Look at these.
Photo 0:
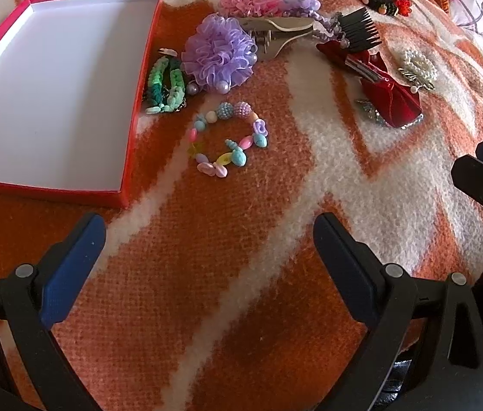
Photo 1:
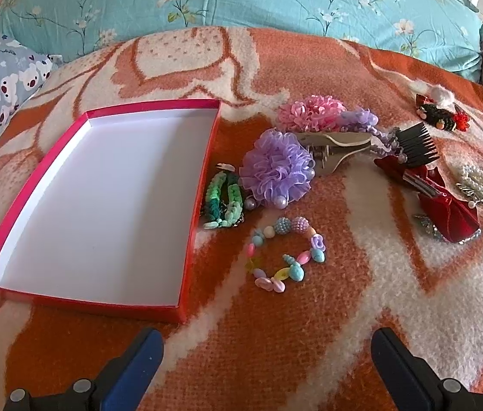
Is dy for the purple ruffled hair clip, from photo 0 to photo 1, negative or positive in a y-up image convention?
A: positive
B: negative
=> B
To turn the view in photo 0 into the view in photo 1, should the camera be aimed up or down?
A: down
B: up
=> B
